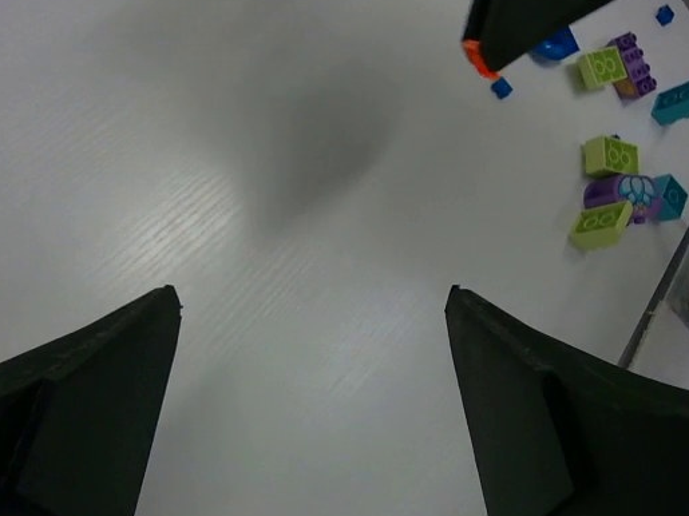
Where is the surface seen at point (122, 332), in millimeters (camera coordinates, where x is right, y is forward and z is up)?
(-47, 111, -16)

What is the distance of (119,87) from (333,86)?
144 millimetres

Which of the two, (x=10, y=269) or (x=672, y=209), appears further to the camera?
(x=672, y=209)

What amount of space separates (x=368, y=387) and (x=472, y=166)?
19.3 centimetres

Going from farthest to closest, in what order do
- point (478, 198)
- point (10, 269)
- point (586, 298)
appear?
point (586, 298) > point (478, 198) > point (10, 269)

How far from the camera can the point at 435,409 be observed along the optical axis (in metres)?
0.374

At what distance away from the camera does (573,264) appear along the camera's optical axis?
0.456 meters

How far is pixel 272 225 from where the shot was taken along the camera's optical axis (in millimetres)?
336

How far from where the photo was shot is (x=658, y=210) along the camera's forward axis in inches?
18.59

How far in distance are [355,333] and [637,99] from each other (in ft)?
1.245

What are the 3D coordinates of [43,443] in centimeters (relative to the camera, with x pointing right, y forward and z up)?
(-4.7, 8.1, -2.9)

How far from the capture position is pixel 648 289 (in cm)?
49.7

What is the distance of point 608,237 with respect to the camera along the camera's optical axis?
1.436 feet

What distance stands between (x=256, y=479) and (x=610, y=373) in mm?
269

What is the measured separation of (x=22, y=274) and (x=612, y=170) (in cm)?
45.8

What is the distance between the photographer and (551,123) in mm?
470

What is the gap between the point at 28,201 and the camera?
276 mm

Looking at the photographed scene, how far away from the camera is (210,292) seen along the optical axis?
313 millimetres

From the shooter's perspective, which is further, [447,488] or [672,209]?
[672,209]

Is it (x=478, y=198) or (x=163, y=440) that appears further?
(x=478, y=198)

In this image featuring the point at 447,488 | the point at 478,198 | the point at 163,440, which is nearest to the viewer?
the point at 163,440

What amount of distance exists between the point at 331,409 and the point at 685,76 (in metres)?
0.544

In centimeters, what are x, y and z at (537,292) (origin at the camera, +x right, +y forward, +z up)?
(15.7, 43.2, -2.8)
